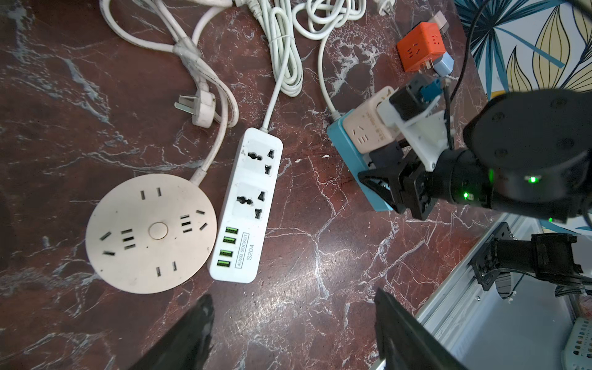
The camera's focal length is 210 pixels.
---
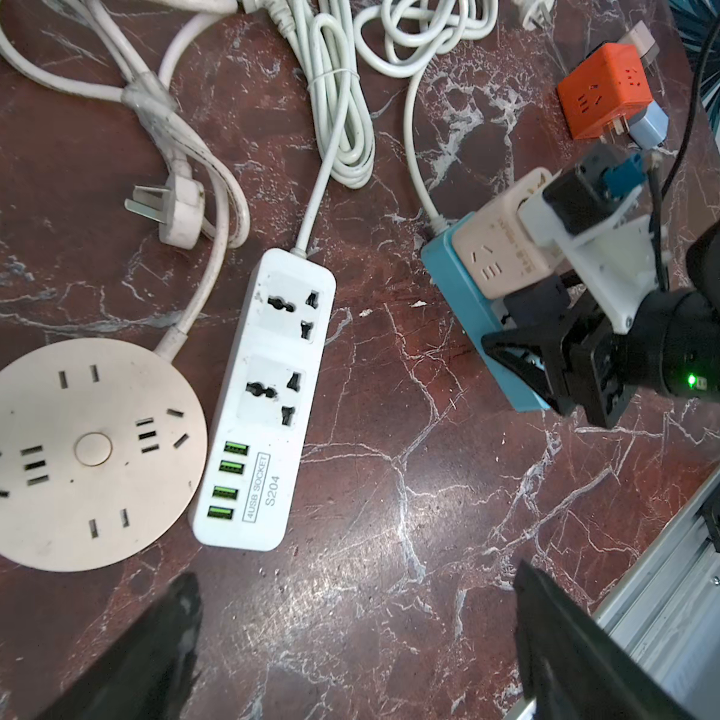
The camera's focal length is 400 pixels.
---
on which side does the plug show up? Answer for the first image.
Left.
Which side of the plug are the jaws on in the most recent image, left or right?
Right.
